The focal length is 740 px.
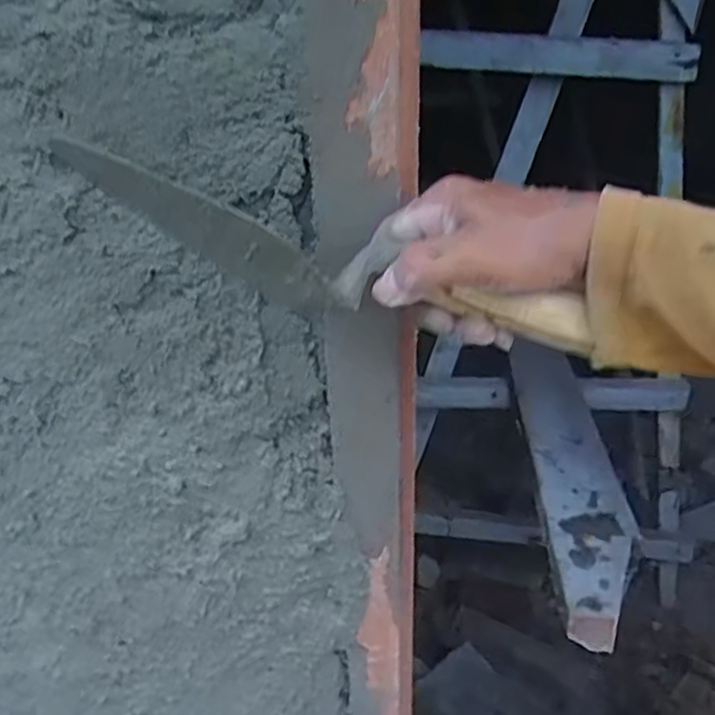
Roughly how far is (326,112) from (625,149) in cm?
113.1

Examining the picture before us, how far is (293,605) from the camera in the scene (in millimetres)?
596

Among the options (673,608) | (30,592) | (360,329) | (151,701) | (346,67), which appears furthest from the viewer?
(673,608)

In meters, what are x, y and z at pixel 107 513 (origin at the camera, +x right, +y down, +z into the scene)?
(-0.189, 0.119, 0.561)

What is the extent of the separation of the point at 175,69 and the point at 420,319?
18.2 centimetres

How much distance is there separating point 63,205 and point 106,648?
413 mm

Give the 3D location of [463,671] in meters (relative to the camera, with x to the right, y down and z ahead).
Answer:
(0.217, 0.644, 1.516)

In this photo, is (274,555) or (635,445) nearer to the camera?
(274,555)

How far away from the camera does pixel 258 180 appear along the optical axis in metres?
0.408

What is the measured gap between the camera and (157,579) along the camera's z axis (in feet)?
1.948

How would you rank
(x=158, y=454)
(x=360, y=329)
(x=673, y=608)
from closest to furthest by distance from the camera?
1. (x=360, y=329)
2. (x=158, y=454)
3. (x=673, y=608)

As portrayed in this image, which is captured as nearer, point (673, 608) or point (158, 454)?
point (158, 454)

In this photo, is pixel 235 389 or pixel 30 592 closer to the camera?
pixel 235 389

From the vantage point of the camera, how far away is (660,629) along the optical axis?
1688mm

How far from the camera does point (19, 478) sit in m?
0.554

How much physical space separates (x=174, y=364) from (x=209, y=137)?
0.507ft

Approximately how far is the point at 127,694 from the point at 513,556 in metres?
1.208

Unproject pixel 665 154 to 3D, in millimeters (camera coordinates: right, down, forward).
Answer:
(547, -361, 1315)

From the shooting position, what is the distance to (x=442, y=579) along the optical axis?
71.28 inches

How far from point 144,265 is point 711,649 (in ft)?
5.436

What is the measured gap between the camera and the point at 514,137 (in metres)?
1.324

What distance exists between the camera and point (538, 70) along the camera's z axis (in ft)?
3.874

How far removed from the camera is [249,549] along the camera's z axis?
1.847ft
